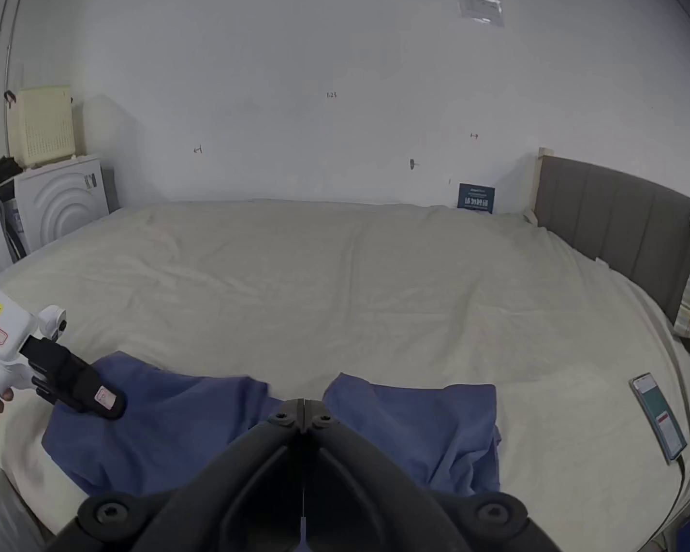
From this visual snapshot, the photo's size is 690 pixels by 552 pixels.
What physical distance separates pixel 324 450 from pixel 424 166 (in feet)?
3.91

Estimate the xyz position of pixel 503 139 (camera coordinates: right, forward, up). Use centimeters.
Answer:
(71.6, 100.1, 58.6)

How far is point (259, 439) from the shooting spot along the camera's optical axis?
2.86 inches

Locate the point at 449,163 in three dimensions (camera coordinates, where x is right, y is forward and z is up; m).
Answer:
(0.457, 1.073, 0.473)

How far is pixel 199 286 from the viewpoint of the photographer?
437mm

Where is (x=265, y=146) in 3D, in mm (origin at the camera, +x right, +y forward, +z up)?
(-332, 1081, 569)

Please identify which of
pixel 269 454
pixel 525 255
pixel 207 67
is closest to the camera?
pixel 269 454

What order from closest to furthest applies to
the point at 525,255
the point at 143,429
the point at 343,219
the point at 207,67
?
the point at 143,429 → the point at 525,255 → the point at 343,219 → the point at 207,67

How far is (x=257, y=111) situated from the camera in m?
1.01

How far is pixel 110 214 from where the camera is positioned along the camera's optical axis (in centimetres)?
93.6

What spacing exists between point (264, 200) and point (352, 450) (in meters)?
1.14

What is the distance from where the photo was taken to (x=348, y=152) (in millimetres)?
1082

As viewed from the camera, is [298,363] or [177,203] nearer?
[298,363]

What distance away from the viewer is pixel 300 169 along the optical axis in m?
1.12

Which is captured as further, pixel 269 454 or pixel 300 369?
pixel 300 369

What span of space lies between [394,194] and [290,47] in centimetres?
78.3

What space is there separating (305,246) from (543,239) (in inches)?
30.82

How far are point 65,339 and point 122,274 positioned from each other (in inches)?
8.54

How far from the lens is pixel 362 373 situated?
30.6cm

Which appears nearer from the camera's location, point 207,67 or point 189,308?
point 189,308

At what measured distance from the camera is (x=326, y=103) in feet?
3.26

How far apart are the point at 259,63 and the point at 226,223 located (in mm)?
770

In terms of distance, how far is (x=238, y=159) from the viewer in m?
1.11
